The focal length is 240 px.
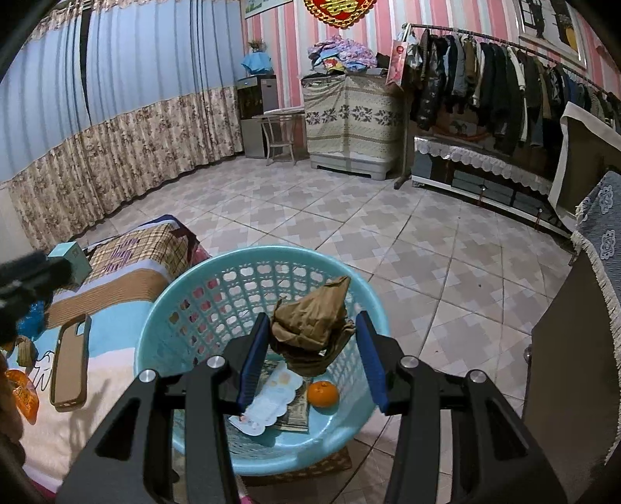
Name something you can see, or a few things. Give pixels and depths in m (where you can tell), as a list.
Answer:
- white flat wrapper (272, 405): 0.327 m
- round teal plastic basket (272, 252): 0.293 m
- crumpled brown paper bag (311, 322): 0.111 m
- cabinet (575, 368)
- brown case (70, 365)

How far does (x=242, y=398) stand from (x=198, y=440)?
0.076ft

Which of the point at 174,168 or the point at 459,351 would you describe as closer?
the point at 459,351

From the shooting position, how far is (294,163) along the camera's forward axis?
232.0 centimetres

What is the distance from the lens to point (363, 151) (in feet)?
5.741

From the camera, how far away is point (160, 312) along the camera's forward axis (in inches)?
8.75

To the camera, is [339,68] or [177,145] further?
[177,145]

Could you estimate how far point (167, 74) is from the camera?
1.627 meters

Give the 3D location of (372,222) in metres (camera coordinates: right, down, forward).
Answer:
(0.339, -0.177, 1.304)

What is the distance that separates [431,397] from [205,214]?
168.5 centimetres

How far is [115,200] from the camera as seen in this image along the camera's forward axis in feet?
5.815

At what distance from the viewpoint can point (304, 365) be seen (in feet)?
0.384

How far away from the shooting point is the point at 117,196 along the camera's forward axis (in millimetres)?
1778

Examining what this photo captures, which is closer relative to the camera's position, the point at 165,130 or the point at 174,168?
the point at 165,130

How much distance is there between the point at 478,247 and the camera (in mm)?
1071

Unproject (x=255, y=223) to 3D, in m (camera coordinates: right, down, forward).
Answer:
(-0.332, -0.182, 1.378)

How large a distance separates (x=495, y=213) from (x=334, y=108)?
4.900 ft

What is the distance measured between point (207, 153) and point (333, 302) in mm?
2947
